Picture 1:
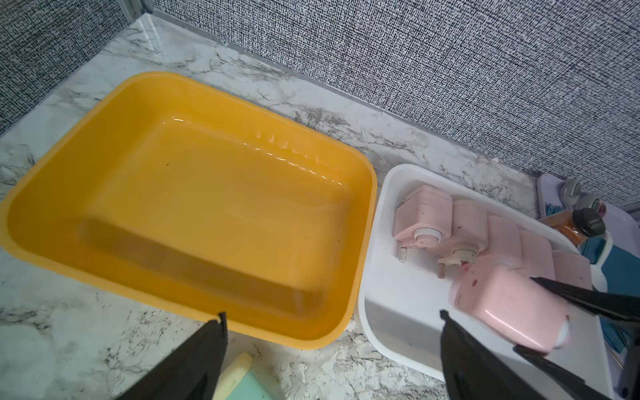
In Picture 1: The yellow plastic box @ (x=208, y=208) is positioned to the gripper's left.
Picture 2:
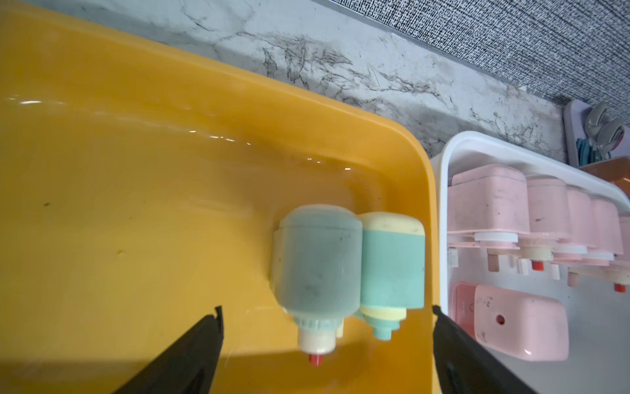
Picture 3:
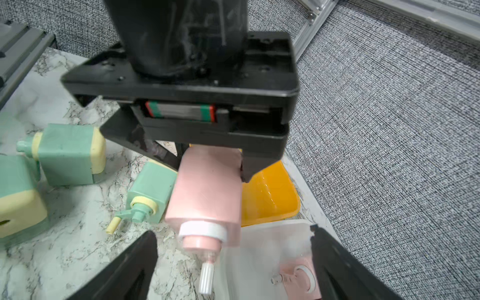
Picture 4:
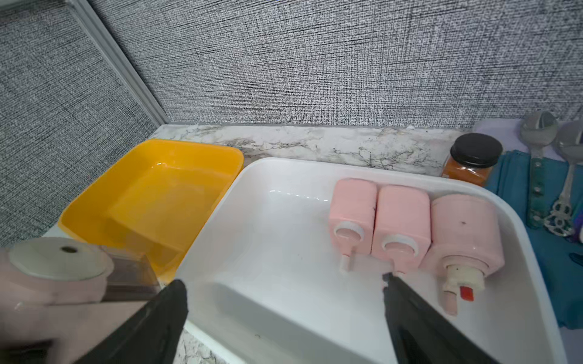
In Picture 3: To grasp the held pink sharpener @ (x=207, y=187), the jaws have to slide left.
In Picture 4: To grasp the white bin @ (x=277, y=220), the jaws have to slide left.
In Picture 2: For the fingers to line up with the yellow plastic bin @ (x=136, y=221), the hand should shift 14cm to the left.
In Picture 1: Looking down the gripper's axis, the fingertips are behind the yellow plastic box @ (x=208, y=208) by 21cm.
